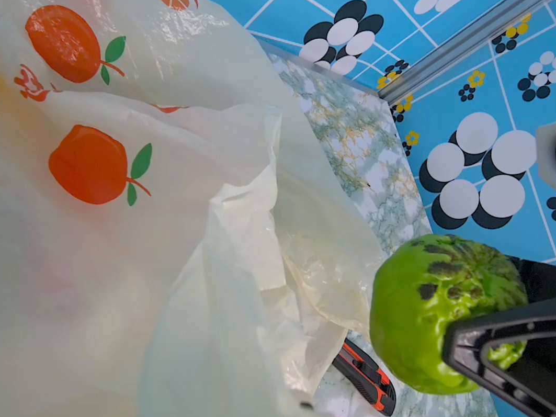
Operator: Give me the depth of pixel (508,95). Measure in mm. Roughly is fine. Return JSON.
Robot: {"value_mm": 657}
Operator: Find the distance between pixel (121,35) and the camera. Measure in mm. Roughly is fine. Return JSON.
Robot: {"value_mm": 265}
Operator: Estimate how far from the lens pixel (487,357) is. Measure in mm. Roughly is fine. Return JSON.
Robot: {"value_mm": 135}
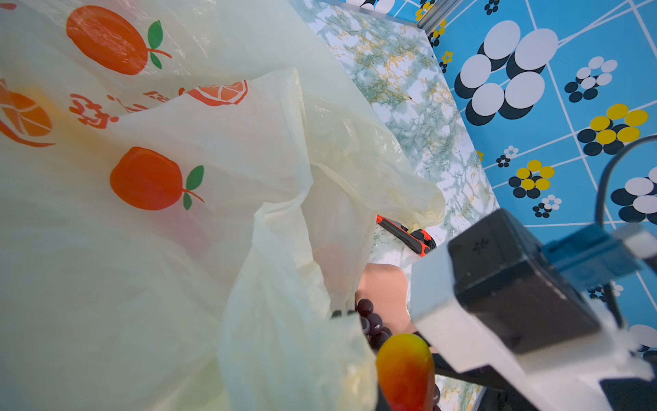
Operator: Give me the depth of pixel (167,33). Measure in mm. Roughly is fine. Return JSON.
Robot: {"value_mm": 207}
Operator: Find the distance between pixel (372,310) and the camera. Measure in mm. Roughly is fine. Return JSON.
Robot: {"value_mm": 260}
Operator: Estimate how far from the lens pixel (495,237) is. Measure in mm. Roughly is fine. Return JSON.
Robot: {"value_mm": 77}
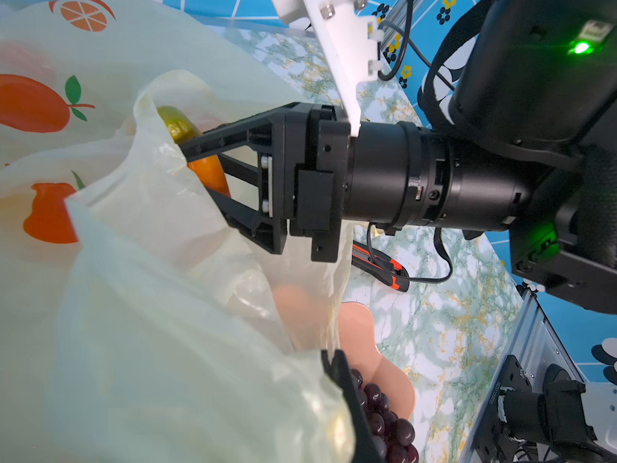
Operator: Give me the depth of pixel (51,102). Measure in mm. Roughly is fine. Return JSON.
Robot: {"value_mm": 224}
Operator: Find the distance between pixel (567,210) and the camera. Measure in mm. Roughly is fine. Return JSON.
Robot: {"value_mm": 108}
Operator: Estimate how far from the lens pixel (470,251) is. Measure in mm. Roughly is fine. Return JSON.
Robot: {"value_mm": 551}
